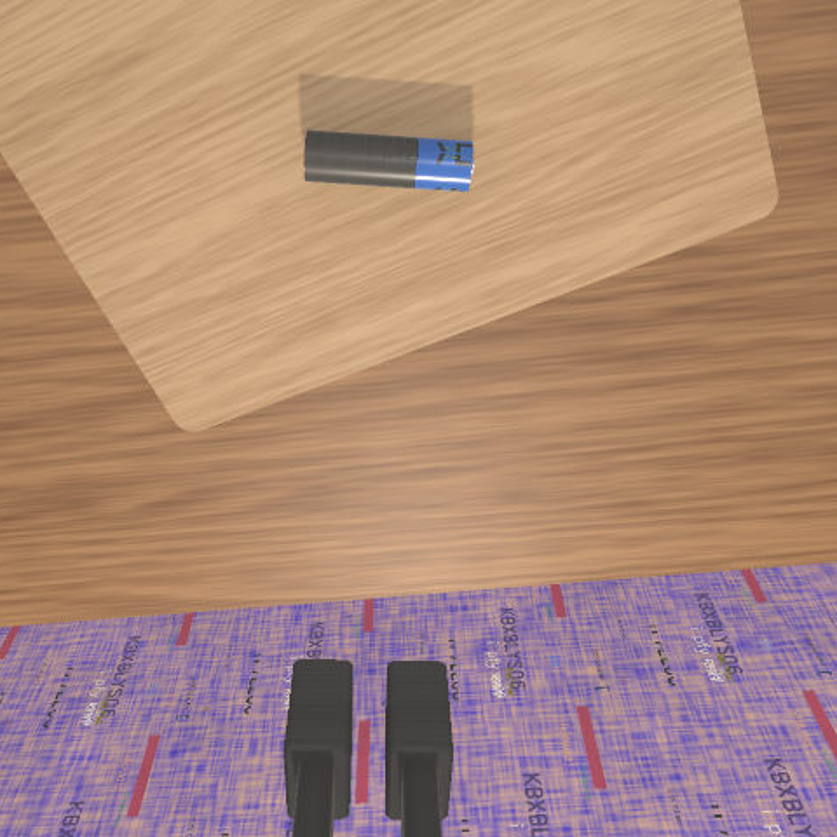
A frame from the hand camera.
Should the hand be moved left or right to match up with the surface at x=707, y=232?
right
If the gripper were to line up with the surface at x=466, y=103, would it shift left or right?
right
The gripper needs to line up with the battery; what side-to-side move does that take? A rough figure will do.
right by 4 mm
How much distance separates the camera from the battery? A rough figure will do.
362 mm
what's the forward distance to the surface at x=466, y=103 from the fingertips along the approach axis
A rough figure will do.
294 mm
